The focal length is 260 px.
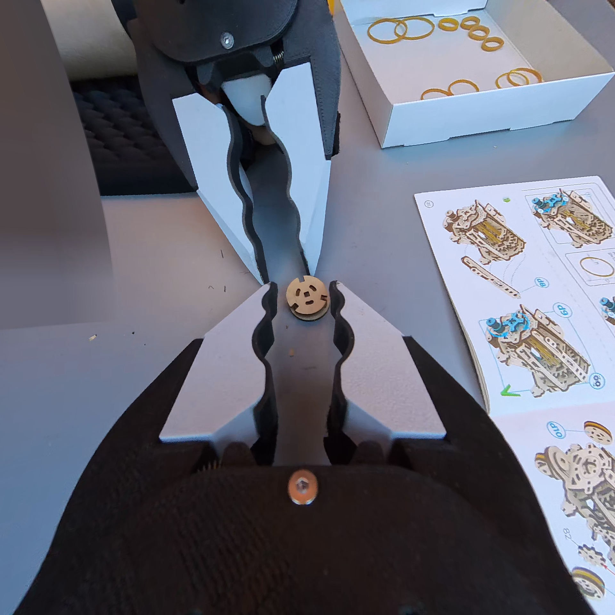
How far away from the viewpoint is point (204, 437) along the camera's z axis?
0.207 ft

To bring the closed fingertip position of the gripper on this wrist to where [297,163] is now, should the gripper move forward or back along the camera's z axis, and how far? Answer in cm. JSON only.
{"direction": "back", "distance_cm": 2.1}

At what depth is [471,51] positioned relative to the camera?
0.836ft

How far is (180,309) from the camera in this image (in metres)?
0.165

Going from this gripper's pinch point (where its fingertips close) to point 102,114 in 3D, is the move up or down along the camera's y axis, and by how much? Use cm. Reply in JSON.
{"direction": "up", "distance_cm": 14.1}

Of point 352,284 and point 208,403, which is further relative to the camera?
point 352,284

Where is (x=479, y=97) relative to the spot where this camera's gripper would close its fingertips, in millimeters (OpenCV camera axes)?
(125, -137, 32)

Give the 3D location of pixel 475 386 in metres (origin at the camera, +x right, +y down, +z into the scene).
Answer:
(0.094, 0.044, 0.145)

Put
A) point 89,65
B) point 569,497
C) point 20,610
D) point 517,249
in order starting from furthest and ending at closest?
point 89,65 → point 517,249 → point 569,497 → point 20,610

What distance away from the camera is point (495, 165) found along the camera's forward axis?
20.3 cm

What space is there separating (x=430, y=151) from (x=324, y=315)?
16.6 cm

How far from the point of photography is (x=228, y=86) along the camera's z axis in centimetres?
13.8

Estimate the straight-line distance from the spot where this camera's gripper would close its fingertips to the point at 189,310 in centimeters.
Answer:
7.6

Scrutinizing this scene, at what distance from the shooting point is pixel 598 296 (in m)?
0.158

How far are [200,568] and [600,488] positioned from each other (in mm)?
182

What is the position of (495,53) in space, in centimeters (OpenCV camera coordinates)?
(18.3, -24.8, 25.2)

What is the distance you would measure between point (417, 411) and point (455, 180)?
0.653 ft

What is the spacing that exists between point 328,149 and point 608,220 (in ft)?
0.683

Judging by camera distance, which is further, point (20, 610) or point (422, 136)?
point (422, 136)

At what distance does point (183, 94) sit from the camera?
0.125m

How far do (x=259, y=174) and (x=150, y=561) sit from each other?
0.718 ft

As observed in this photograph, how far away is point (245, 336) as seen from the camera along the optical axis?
0.311 ft

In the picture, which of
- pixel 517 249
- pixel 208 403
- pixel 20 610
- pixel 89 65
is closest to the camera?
pixel 20 610

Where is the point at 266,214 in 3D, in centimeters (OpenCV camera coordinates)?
(-3.0, -6.9, 19.0)

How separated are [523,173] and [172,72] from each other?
243mm

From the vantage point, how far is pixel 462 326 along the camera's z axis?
15.5 centimetres
